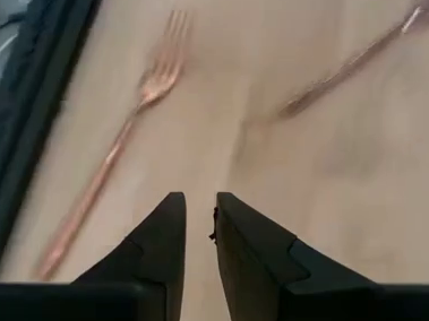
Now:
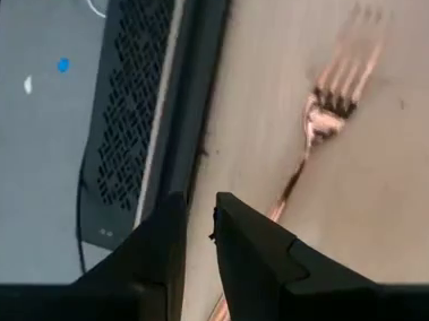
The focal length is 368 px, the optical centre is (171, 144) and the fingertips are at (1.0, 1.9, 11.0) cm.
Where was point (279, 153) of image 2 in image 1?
[111, 125]
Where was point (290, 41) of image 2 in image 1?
[133, 36]
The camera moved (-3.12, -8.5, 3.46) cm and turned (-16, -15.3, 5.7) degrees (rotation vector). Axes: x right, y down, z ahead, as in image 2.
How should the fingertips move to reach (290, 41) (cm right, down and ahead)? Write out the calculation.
In image 1: (133, 36)
Lens distortion: small
With the camera's turn undone = (133, 36) rotated by (16, 15.3, -5.7) degrees = (216, -90)
Disparity in y = -90 − 41 = -131 px
Pixels from centre = -90 − 144 = -234 px
Depth = (focal length × move down − pixels from centre × move ahead) ÷ disparity = (368 × (-8.5) − (-234) × 3.46) ÷ (-131) = (-3128 − (-809.64)) ÷ (-131) = -2318.36 ÷ (-131) = 17.7 cm
Right of the camera = (x − centre x) × depth ÷ focal length = (290 − 171) × 17.7 ÷ 368 = 5.7 cm
Down from the camera = (y − centre y) × depth ÷ focal length = (41 − 144) × 17.7 ÷ 368 = -5.0 cm
From the fingertips = (right, down, depth) − fingertips = (5.7, -5.0, 17.7) − (1.0, 1.9, 11.0) = (4.7, -6.9, 6.7) cm
Between the fingers? no
